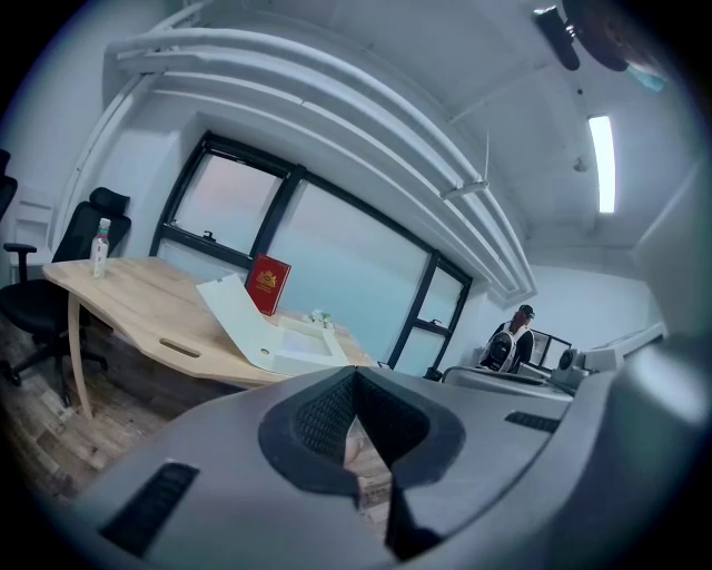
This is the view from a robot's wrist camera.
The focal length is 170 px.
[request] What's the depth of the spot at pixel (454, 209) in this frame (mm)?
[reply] 1365 millimeters
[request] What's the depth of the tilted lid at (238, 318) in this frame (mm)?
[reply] 470 millimeters
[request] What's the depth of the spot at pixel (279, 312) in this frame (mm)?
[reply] 899 millimeters
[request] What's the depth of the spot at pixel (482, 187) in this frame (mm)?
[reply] 886 millimeters
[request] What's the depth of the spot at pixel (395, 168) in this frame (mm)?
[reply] 1165 millimeters
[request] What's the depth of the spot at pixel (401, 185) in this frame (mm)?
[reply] 1277 millimeters
